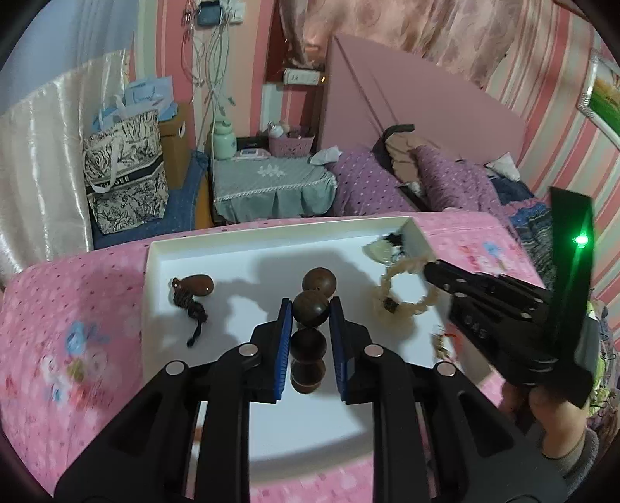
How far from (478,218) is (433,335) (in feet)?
1.087

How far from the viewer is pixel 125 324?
184 mm

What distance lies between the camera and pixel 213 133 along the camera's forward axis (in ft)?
2.757

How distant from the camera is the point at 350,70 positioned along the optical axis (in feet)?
2.481

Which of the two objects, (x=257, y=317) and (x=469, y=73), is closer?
(x=257, y=317)

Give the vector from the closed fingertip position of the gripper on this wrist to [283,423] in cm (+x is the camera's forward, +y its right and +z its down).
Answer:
(3.4, -2.3, 11.8)

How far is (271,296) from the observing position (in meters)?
0.241

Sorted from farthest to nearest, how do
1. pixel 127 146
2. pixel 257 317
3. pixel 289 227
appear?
1. pixel 127 146
2. pixel 289 227
3. pixel 257 317

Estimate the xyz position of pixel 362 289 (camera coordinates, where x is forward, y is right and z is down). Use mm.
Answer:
(266, 60, 48)

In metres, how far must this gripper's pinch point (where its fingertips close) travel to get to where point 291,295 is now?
0.119

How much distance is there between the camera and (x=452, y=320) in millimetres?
134

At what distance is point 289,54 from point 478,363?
3.578ft

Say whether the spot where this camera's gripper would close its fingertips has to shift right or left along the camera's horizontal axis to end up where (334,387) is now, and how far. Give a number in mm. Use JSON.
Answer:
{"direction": "right", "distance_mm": 24}

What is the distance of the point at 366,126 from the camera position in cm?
94.9

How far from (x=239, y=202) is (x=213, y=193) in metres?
0.106

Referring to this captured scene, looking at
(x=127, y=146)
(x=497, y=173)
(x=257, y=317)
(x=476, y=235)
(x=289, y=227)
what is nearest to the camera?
(x=257, y=317)

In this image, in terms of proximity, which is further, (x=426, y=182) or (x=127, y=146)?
(x=426, y=182)

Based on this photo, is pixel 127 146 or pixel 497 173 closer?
pixel 127 146

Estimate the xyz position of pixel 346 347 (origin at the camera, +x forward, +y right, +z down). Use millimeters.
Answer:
(78, 13, 35)

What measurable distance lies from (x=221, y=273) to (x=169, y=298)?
6.5 cm

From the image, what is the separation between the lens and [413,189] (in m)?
0.902

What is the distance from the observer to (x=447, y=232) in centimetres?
35.3

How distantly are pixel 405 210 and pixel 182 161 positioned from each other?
84.8 cm

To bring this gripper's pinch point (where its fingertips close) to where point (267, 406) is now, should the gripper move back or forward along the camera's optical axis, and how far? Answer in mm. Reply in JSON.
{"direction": "forward", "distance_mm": 43}

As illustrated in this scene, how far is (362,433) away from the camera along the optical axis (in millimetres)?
166

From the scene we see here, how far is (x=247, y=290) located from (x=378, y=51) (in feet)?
3.488

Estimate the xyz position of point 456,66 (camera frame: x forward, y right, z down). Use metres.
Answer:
(0.876, 0.845, -1.040)
